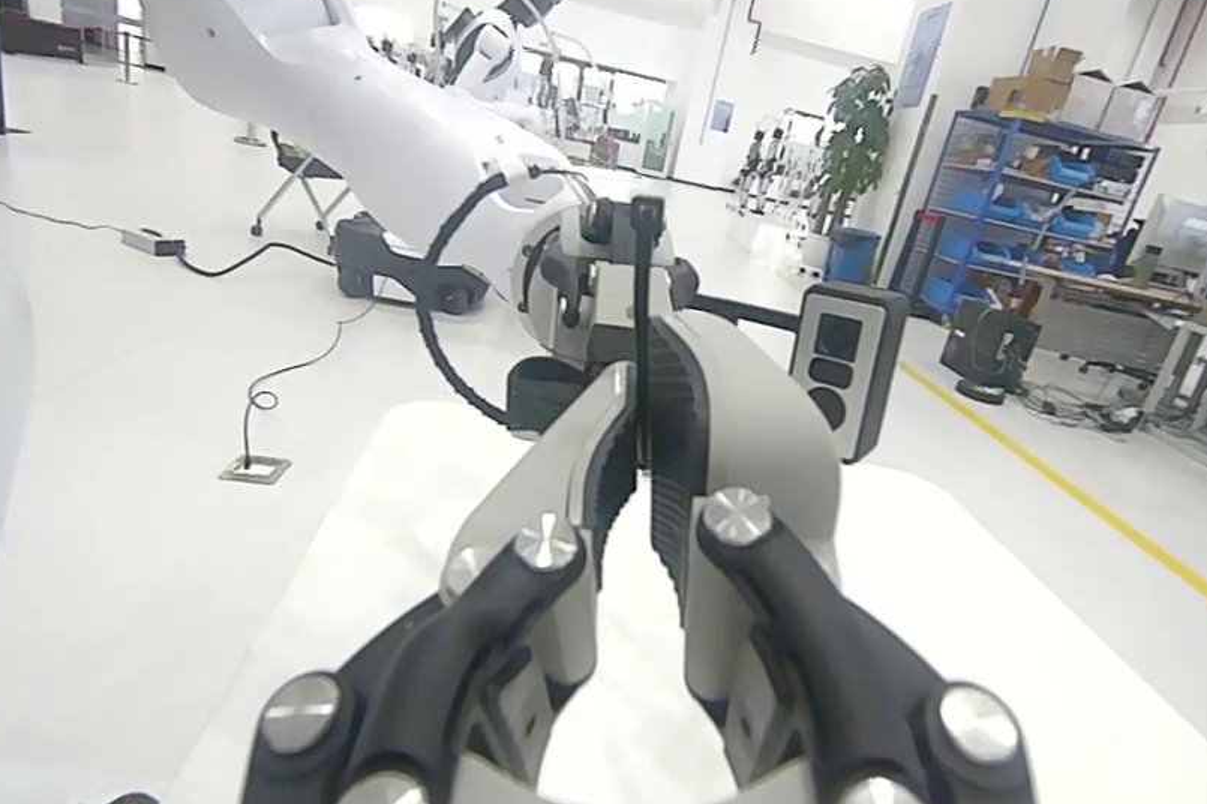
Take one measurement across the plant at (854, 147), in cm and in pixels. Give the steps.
Physical size ≈ 124.9 cm
Opposite edges: (843, 222), (868, 65)
Size in pixels = √((868 - 843)² + (222 - 65)²) = 159 px
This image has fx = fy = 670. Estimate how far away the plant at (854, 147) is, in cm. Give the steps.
Depth = focal length · physical size / size in pixels = 670 · 124.9 / 159 = 526.3 cm
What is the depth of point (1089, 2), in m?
4.25
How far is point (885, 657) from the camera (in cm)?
7.4
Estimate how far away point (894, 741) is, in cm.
6.4
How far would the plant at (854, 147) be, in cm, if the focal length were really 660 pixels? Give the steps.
Depth = focal length · physical size / size in pixels = 660 · 124.9 / 159 = 518.5 cm
